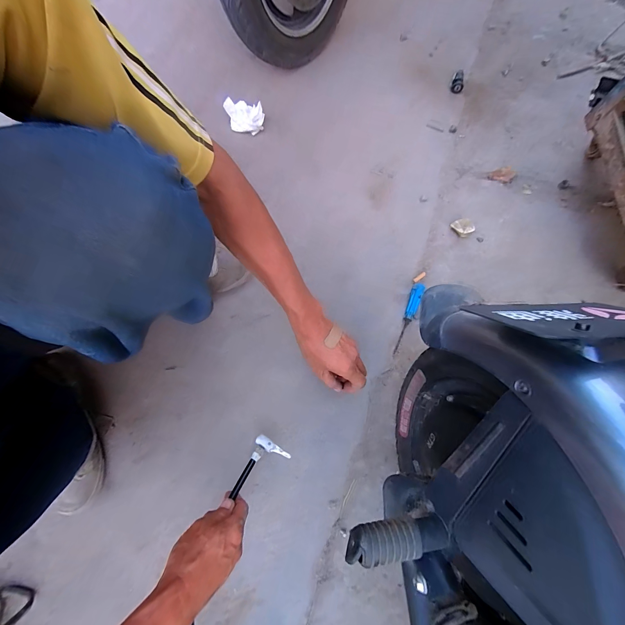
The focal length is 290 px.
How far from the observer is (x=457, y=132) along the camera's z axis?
699 millimetres

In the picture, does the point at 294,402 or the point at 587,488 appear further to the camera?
the point at 294,402

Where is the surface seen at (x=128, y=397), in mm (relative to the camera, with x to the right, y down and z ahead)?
(-334, 154, 525)

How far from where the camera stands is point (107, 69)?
0.206m

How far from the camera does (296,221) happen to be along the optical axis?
0.642 m

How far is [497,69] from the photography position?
0.753 metres

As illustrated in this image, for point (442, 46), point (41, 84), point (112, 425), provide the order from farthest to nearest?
1. point (442, 46)
2. point (112, 425)
3. point (41, 84)

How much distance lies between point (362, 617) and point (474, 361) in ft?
1.503

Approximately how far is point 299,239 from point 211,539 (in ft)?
1.712

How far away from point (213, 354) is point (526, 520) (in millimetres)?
499

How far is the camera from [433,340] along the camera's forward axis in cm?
33.6

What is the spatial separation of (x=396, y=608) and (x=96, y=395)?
60.6cm

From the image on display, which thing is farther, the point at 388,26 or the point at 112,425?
the point at 388,26

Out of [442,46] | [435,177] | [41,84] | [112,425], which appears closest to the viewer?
[41,84]

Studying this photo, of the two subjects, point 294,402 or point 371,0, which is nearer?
point 294,402

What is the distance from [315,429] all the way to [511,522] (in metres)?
0.345

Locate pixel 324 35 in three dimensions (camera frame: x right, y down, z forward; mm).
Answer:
(31, -687, 715)

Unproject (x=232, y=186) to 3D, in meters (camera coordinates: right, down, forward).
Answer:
(-0.096, -0.152, 0.349)

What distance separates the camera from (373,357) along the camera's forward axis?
558mm

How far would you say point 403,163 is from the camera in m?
0.664

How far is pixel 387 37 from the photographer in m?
0.771

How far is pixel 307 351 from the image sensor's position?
0.446 m

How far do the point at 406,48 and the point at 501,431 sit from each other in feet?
3.175
